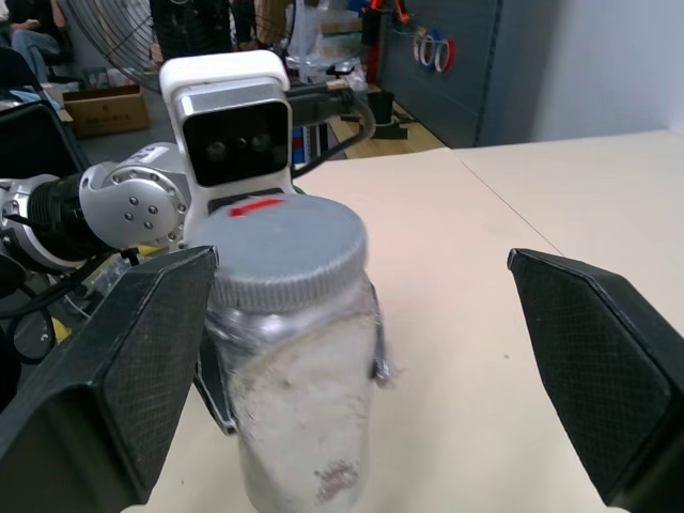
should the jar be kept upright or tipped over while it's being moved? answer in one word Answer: upright
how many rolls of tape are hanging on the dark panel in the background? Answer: there are three rolls of tape hanging there.
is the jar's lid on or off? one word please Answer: on
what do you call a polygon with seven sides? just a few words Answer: a heptagon
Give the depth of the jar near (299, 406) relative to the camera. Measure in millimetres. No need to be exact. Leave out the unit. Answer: 113
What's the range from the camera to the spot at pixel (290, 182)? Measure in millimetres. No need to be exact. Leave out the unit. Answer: 192
